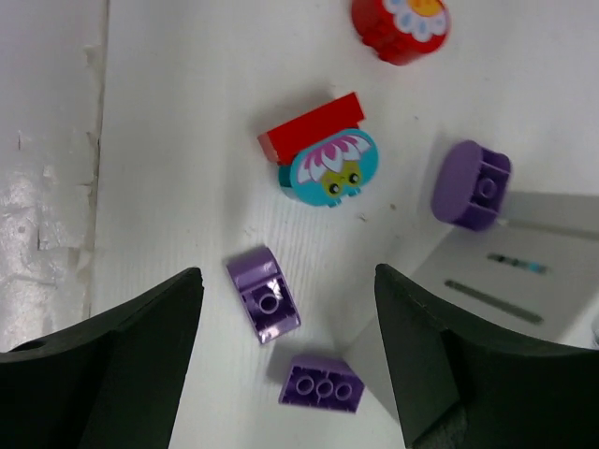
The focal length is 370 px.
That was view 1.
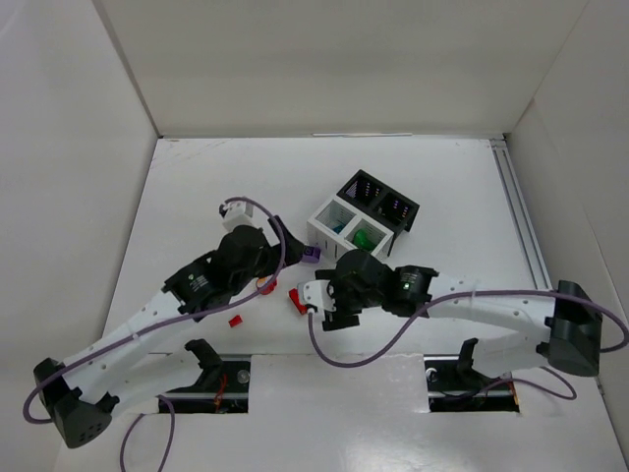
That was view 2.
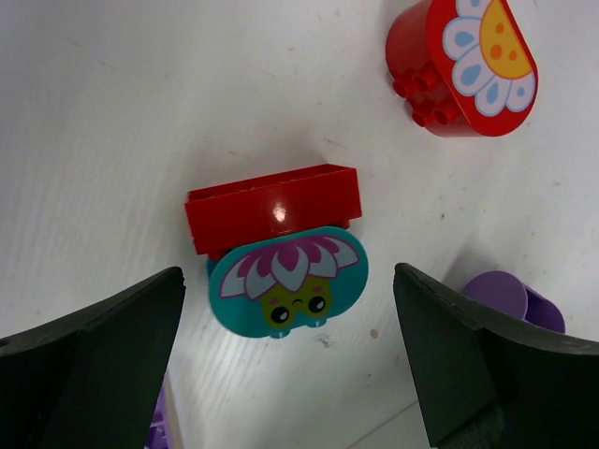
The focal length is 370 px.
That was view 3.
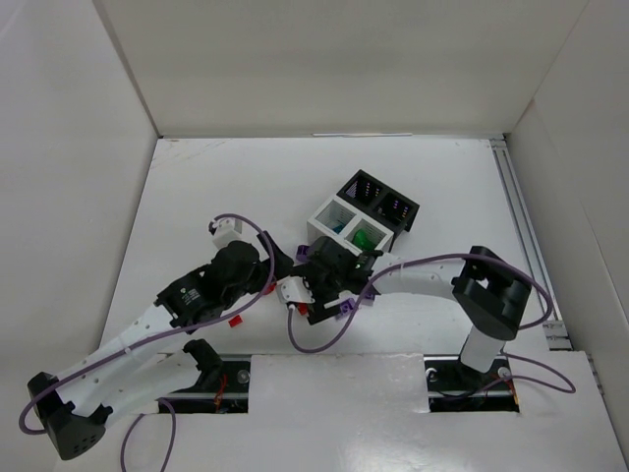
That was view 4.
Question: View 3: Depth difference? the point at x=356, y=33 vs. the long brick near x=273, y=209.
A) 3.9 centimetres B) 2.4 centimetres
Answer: B)

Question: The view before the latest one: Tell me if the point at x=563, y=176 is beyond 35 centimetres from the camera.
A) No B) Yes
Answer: A)

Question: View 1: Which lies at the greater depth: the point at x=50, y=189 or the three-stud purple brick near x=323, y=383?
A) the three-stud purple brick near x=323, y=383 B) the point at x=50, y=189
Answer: A)

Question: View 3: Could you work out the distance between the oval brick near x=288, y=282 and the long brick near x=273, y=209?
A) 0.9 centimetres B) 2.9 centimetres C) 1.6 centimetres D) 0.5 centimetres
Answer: B)

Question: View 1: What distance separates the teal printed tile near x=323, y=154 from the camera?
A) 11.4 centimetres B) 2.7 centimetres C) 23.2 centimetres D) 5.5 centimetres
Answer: C)

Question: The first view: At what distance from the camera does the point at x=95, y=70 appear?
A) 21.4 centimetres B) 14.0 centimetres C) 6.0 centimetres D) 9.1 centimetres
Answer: A)

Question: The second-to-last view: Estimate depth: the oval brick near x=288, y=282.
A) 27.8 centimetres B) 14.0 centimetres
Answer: B)

